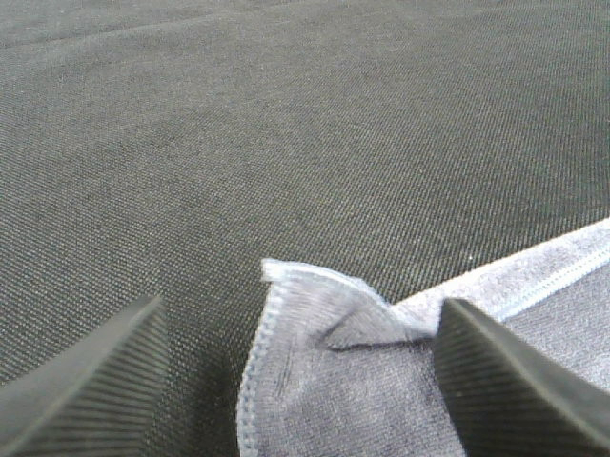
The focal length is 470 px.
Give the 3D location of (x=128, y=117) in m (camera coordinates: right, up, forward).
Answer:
(-0.102, 0.053, 0.277)

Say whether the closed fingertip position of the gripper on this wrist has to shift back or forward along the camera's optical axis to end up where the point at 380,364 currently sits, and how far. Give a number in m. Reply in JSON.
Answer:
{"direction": "forward", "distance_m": 0.045}

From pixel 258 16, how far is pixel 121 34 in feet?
0.339

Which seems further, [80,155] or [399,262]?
[80,155]

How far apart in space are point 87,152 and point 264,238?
11.8cm

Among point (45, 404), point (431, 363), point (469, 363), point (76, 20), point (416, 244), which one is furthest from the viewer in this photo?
point (76, 20)

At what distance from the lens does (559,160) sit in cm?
23.7

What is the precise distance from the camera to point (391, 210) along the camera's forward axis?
0.219 metres

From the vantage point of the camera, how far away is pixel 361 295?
0.161 meters

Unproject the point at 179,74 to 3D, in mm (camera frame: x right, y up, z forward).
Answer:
(-81, 87, 310)

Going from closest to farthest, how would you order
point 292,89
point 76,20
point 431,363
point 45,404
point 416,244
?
point 45,404
point 431,363
point 416,244
point 292,89
point 76,20

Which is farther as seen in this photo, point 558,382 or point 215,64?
point 215,64

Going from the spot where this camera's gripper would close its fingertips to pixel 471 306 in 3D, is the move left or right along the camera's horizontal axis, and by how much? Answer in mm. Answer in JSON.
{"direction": "right", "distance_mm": 40}

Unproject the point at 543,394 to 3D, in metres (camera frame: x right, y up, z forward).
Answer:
(0.039, -0.030, 0.076)

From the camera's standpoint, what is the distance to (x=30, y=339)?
0.180m

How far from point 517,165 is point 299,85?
13.6cm

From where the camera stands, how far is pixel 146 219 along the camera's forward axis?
222mm

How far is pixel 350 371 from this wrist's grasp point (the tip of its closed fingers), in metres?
0.053

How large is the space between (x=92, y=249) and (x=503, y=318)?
0.567 feet

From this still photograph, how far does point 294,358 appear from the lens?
0.165 metres

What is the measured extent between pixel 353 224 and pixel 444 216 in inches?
1.65

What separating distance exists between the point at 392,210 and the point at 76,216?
14.9 centimetres

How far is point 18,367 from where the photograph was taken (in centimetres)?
17.0

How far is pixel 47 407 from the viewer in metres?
0.070

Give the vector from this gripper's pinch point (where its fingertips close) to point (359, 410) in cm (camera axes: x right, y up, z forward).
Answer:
(1.9, -3.5, 3.5)

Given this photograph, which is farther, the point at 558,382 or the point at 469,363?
the point at 469,363

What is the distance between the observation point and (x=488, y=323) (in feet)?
0.335
